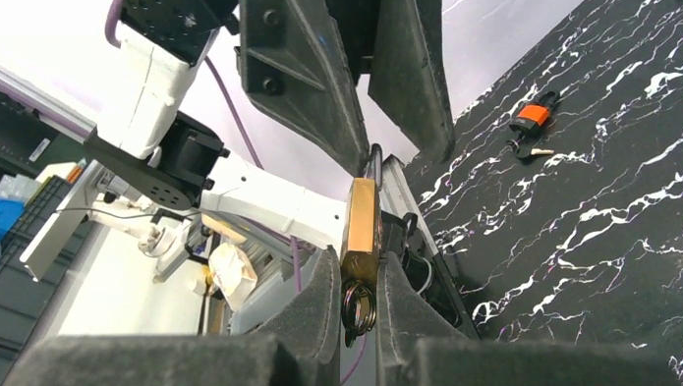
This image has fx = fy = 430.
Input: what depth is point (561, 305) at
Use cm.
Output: ~44.3 cm
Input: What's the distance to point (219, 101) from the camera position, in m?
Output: ~0.756 m
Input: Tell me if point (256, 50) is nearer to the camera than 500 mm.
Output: Yes
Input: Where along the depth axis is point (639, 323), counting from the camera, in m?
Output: ~0.377 m
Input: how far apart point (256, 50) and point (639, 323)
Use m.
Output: ~0.412 m
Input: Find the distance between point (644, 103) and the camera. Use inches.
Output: ~19.7 in
